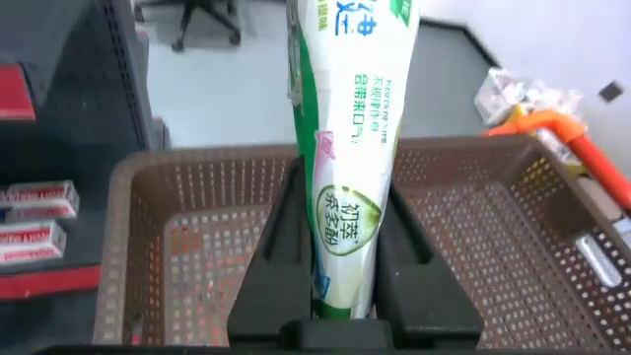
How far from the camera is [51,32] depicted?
27.8 centimetres
